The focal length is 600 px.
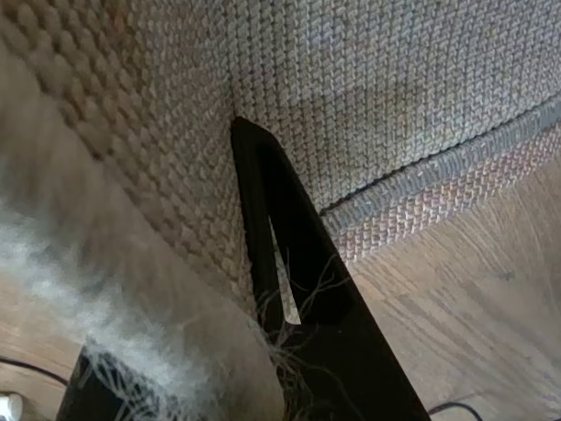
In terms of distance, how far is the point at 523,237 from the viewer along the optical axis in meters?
0.51

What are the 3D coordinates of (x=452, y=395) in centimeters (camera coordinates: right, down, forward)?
(19.6, 21.7, 77.2)

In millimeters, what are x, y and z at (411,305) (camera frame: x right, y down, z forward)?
(119, 88, 604)

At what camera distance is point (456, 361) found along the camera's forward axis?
702mm

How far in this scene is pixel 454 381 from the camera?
0.74 metres

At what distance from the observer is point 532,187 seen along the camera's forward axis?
0.46 meters

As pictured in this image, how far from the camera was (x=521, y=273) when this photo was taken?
1.823 feet

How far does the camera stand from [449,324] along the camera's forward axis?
63.2 cm

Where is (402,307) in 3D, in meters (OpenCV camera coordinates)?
(0.111, 0.091, 0.608)

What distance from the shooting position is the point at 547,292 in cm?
57.9

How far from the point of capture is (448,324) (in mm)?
636

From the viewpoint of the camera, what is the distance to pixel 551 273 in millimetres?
554
